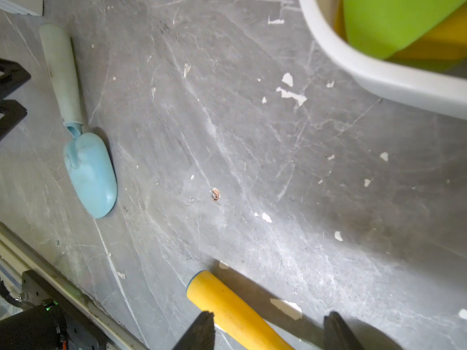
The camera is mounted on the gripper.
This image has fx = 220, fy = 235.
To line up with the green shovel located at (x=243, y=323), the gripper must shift left.
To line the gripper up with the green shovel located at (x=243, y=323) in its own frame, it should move 1.6 centimetres left and 6.0 centimetres down.
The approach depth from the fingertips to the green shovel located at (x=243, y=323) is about 4.3 centimetres.
